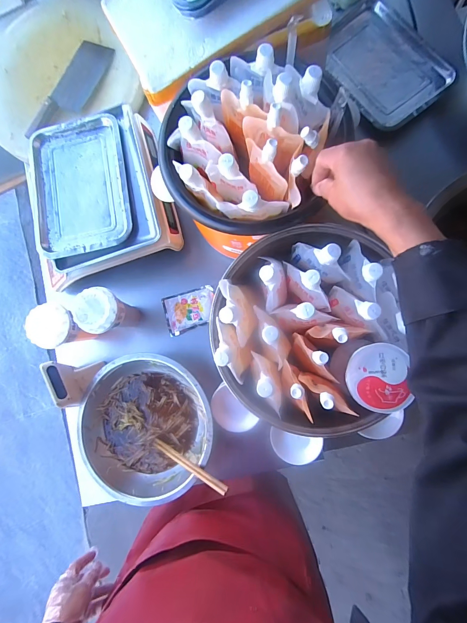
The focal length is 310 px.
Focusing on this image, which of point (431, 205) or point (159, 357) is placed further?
point (159, 357)

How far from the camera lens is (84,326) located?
573mm

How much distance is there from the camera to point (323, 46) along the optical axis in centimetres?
51.1

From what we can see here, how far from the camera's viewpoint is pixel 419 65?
0.655 m

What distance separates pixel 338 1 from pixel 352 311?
2.355 ft

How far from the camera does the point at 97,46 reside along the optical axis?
2.393 feet

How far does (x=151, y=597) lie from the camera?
1.085 feet

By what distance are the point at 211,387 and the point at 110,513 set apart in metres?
1.163

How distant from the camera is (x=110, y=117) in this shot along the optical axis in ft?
2.107

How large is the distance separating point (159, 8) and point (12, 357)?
1516mm

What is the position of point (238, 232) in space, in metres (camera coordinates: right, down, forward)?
(0.008, -0.127, 0.496)

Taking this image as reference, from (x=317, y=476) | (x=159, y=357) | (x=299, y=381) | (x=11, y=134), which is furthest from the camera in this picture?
(x=317, y=476)

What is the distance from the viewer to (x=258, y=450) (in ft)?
2.182

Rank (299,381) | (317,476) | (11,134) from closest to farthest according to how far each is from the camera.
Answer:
1. (299,381)
2. (11,134)
3. (317,476)

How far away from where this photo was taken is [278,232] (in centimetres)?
49.1

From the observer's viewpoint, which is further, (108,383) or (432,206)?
(108,383)

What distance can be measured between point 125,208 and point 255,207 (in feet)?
1.051

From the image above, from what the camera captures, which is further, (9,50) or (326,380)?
(9,50)

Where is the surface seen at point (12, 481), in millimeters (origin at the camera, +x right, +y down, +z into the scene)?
(-1017, 783, 1427)

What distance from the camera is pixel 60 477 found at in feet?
4.640

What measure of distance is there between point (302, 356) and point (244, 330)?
0.106m

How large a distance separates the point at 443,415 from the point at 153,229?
1.767ft

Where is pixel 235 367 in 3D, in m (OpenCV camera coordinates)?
(0.004, 0.086, 0.475)
